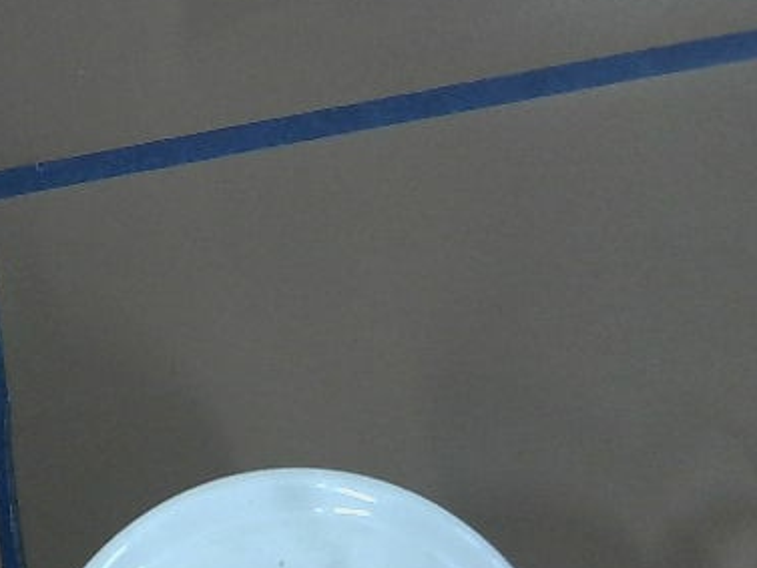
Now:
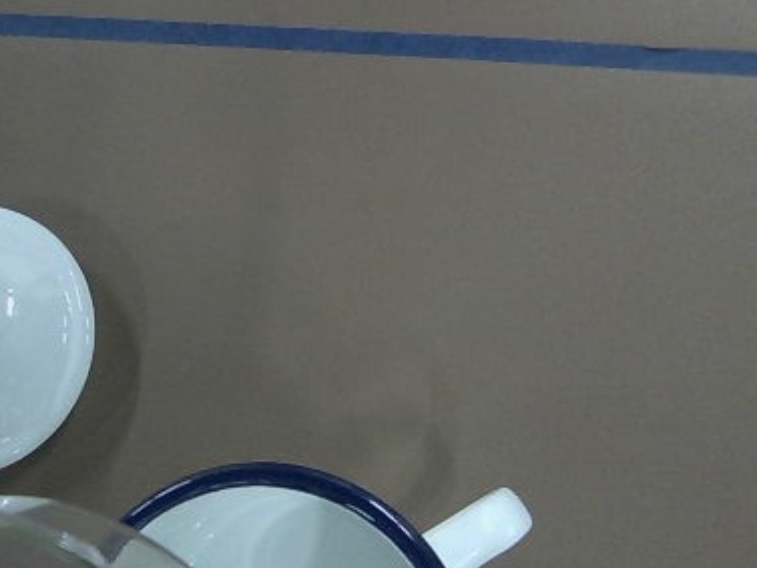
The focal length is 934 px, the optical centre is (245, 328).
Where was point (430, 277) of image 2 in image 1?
[706, 337]
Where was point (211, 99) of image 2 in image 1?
[372, 197]
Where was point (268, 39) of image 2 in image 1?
[414, 108]
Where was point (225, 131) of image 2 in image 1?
[403, 230]
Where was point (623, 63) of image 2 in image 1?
out of view
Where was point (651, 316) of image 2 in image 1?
out of view
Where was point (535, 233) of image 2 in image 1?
out of view
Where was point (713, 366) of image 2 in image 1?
out of view
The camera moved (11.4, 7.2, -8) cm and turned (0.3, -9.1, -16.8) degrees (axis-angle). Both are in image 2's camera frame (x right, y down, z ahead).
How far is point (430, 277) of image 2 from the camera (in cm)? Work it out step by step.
Same point in image 1: (706, 337)
Lens distortion: small
Corrected for the turn = (706, 337) rotated by (-0.3, 9.1, 16.8) degrees = (880, 512)
Disparity in x = 880 - 430 = 450 px
Pixels from centre = 880 - 245 = 635 px
Depth = (focal length × move right - pixels from centre × move ahead) / disparity = (934 × 11.4 - 635 × (-8)) / 450 = (10647.6 - (-5080)) / 450 = 15727.6 / 450 = 35.0 cm
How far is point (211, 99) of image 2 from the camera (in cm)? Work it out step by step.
Same point in image 1: (372, 197)
Lens distortion: small
Corrected for the turn = (372, 197) rotated by (-0.3, 9.1, 16.8) degrees = (559, 263)
Disparity in x = 559 - 211 = 348 px
Pixels from centre = 559 - 245 = 314 px
Depth = (focal length × move right - pixels from centre × move ahead) / disparity = (934 × 11.4 - 314 × (-8)) / 348 = (10647.6 - (-2512)) / 348 = 13159.6 / 348 = 37.8 cm
